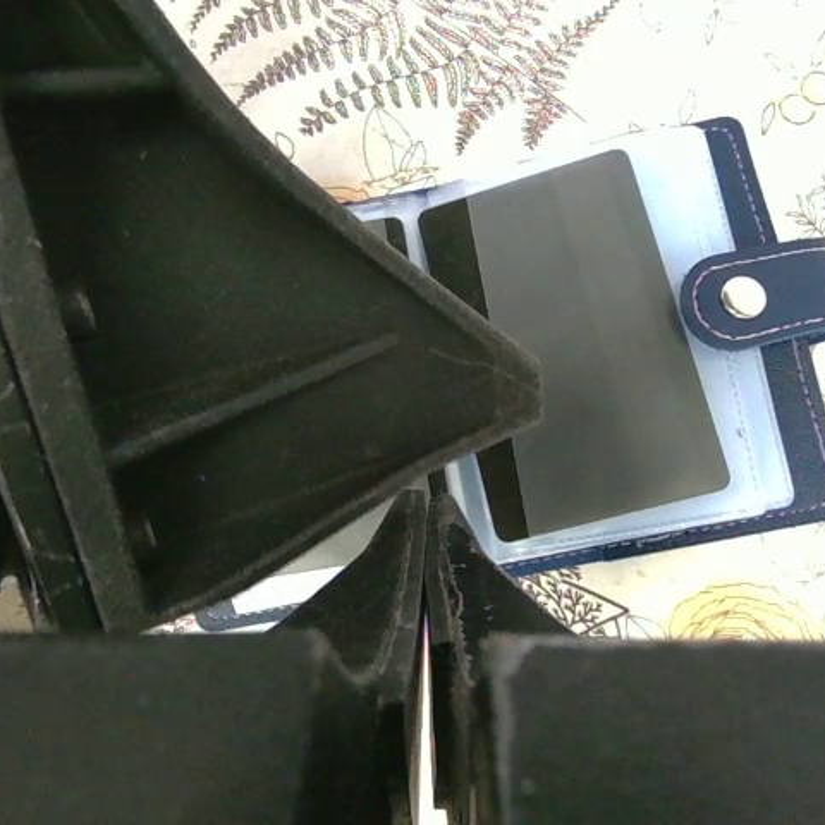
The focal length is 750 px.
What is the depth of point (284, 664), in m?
0.033
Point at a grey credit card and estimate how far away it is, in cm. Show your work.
Location: (538, 248)
Edge pixels: (520, 180), (616, 514)
Size in pixels = sqrt((616 - 520)^2 + (514 - 180)^2) = 348 px
Real size: about 8.5 cm
Distance = focal length * real size / size in pixels = 750 * 8.5 / 348 = 18.3 cm
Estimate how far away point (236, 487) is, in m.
0.105
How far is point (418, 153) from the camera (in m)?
0.203
